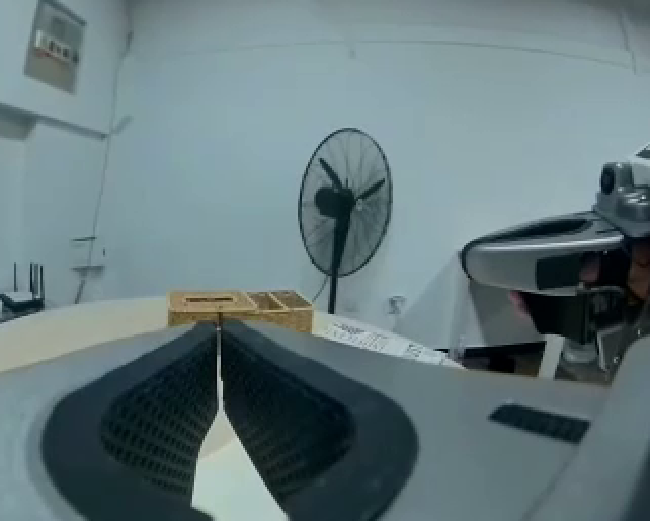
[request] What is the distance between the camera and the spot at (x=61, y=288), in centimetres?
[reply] 155.6 centimetres
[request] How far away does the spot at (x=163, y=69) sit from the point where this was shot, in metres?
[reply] 1.691 metres
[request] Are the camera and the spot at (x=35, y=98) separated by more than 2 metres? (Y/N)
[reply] N
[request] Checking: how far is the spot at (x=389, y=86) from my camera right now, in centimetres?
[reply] 188.4 centimetres
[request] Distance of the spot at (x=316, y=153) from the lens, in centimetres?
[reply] 138.0 centimetres
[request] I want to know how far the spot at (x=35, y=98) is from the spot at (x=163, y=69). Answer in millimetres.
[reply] 996 millimetres
